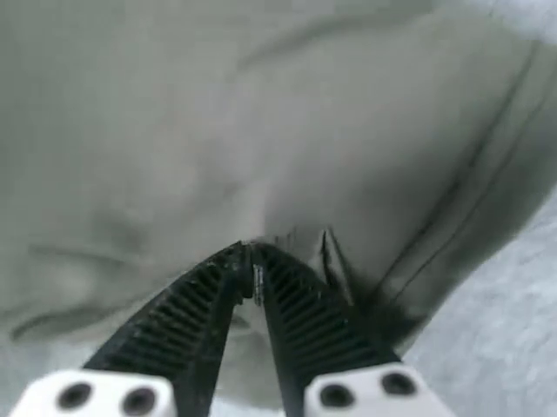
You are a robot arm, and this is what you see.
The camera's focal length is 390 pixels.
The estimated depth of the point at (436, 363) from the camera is 0.18 m.
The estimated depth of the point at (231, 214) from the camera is 0.14 m.
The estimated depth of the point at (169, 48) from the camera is 0.12 m.
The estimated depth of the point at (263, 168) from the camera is 0.13 m.
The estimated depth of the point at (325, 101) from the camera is 0.12 m.
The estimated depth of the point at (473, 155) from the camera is 0.13 m.
